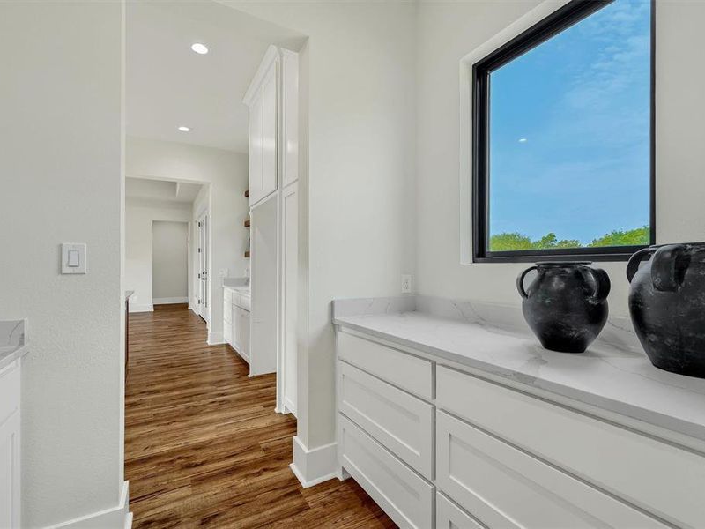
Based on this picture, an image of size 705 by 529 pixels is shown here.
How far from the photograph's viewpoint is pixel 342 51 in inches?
72.7

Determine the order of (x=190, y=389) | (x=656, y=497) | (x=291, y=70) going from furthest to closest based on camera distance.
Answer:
(x=190, y=389) → (x=291, y=70) → (x=656, y=497)

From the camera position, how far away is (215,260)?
4.73m

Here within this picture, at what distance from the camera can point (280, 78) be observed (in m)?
2.48

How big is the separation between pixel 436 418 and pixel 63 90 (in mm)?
1873

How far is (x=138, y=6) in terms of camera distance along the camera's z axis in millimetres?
2113

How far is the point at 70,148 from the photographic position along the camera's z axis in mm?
1291

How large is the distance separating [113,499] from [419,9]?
3004mm

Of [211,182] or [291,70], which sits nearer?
[291,70]

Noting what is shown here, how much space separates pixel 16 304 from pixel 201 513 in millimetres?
1179

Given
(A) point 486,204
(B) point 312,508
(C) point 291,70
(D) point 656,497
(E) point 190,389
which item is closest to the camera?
(D) point 656,497

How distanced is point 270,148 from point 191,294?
271 inches

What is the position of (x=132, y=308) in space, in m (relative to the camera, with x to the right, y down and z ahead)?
(-5.06, 1.00, 7.58)

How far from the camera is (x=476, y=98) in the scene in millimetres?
1856

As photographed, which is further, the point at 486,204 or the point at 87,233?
the point at 486,204

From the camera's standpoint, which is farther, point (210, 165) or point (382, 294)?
point (210, 165)

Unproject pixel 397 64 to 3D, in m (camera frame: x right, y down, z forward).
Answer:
(0.27, -1.22, 2.04)

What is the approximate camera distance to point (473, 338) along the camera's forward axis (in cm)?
133

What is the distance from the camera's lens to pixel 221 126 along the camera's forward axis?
404cm

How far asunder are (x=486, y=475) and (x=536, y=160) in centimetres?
137

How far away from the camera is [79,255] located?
4.28ft

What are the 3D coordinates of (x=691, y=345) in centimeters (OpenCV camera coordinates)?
(80, 19, 81)

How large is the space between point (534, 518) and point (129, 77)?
4.02 m
